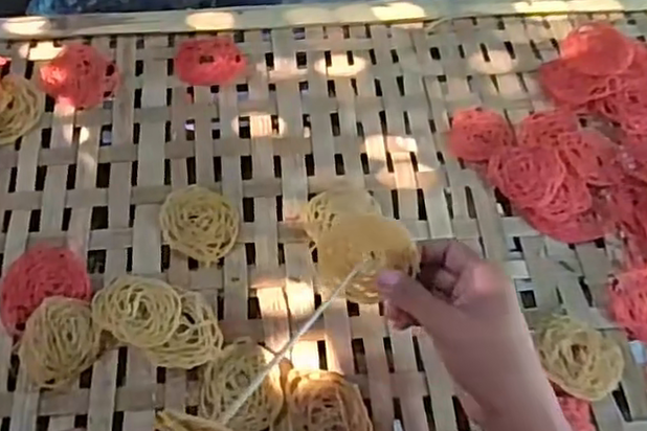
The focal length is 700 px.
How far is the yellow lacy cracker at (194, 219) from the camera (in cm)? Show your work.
Edges: (159, 224), (240, 224)
Real span ≈ 6.6 cm
Apparent span = 240 − 159 = 81 px
Distance = focal length × real span ÷ apparent span = 700 × 6.6 ÷ 81 = 57.0 cm
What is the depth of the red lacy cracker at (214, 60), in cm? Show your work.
Edges: (173, 61), (246, 61)
Real span ≈ 7.0 cm
Apparent span = 246 − 173 = 73 px
Distance = focal length × real span ÷ apparent span = 700 × 7.0 ÷ 73 = 67.1 cm
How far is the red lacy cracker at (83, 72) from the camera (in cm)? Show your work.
Edges: (38, 76), (117, 76)
Real span ≈ 7.4 cm
Apparent span = 117 − 38 = 79 px
Distance = focal length × real span ÷ apparent span = 700 × 7.4 ÷ 79 = 65.6 cm
